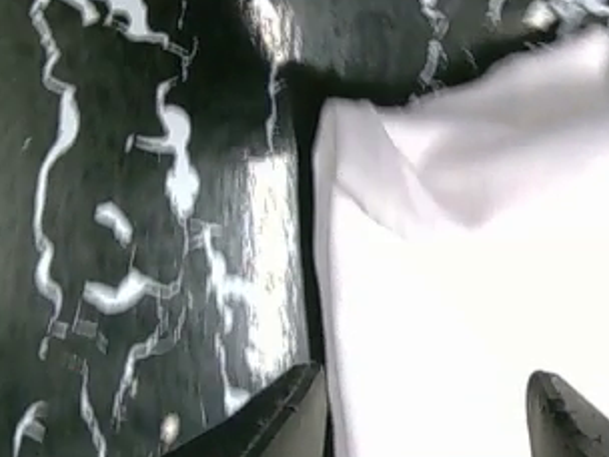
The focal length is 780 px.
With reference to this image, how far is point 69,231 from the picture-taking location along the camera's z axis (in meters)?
0.214

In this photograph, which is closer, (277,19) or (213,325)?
(277,19)

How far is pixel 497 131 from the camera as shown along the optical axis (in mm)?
204

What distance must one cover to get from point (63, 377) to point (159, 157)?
6.9 centimetres

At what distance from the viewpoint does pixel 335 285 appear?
0.212 meters

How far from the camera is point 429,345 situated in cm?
22.6

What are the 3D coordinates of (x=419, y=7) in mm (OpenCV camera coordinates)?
(31, -59, 210)

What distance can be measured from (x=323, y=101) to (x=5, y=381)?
11.6cm

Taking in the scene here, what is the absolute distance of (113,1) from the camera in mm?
196

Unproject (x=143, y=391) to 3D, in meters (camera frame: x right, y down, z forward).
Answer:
(-0.046, 0.048, 0.236)

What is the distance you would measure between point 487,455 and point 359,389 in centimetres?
5.4

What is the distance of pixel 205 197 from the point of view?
218 millimetres

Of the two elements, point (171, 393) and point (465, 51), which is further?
point (171, 393)

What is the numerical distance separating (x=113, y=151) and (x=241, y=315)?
5.9cm

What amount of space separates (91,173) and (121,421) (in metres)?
0.076

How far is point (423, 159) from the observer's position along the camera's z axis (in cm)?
20.0

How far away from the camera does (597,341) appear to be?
0.235m

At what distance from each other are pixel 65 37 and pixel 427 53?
0.298 feet

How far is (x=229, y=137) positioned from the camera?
8.39 inches

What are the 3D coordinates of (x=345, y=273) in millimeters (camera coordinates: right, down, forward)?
(11, 12, 211)

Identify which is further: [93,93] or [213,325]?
[213,325]
